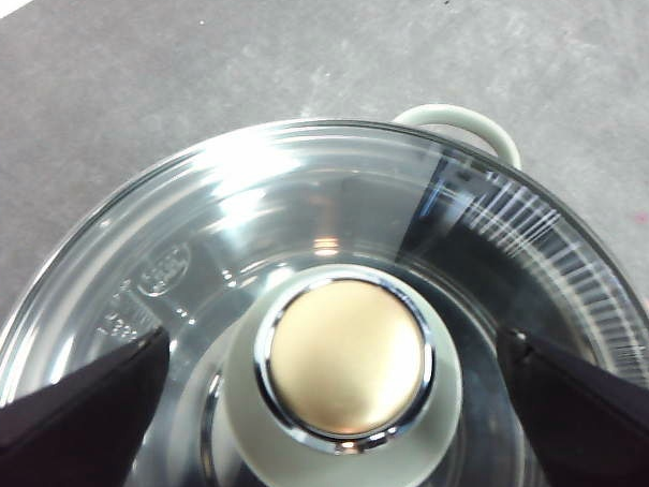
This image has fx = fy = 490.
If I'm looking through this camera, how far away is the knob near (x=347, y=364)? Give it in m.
That's 0.121 m.
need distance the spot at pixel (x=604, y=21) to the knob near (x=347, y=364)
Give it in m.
It's about 0.474 m.
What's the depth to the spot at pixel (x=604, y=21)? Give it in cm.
Roughly 44.6 cm.
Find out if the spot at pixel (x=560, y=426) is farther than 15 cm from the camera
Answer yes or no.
No.
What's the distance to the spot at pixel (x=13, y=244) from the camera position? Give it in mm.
Roughly 348 mm.
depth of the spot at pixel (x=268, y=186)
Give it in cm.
Roughly 22.5 cm.
